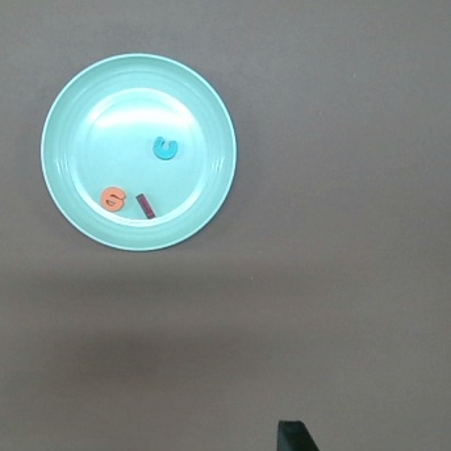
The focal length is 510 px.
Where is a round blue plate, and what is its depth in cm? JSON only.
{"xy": [113, 122], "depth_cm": 52.9}
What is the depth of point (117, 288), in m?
0.561
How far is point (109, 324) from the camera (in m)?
0.567
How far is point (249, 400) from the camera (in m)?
0.580
